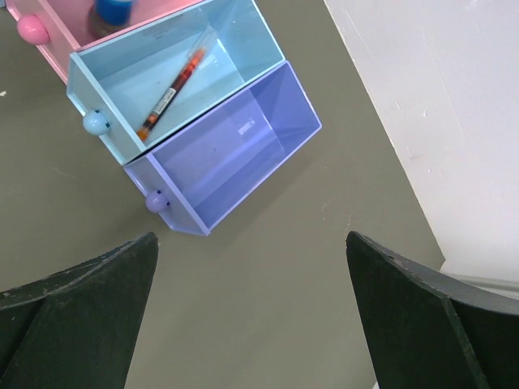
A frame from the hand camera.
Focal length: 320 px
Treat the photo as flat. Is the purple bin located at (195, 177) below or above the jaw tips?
The purple bin located at (195, 177) appears above the jaw tips in the photo.
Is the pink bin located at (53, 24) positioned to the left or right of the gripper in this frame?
Going by the photo, left.
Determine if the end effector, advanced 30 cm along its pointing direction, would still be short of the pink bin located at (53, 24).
no
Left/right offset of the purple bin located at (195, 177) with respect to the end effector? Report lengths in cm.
About 5.9 cm to the left.
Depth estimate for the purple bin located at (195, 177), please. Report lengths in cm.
Approximately 31.5 cm.
